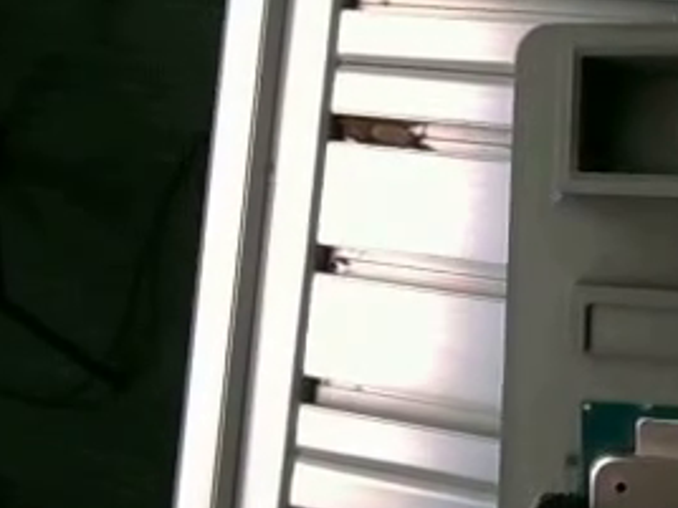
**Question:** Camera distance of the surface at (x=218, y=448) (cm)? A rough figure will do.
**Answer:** 30 cm

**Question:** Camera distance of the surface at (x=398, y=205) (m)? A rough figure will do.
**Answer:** 0.29 m

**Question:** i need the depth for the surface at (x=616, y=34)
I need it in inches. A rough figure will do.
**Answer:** 10 in

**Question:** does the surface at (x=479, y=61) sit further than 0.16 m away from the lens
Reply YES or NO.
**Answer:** YES

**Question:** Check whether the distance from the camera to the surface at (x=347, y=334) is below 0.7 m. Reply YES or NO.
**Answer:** YES

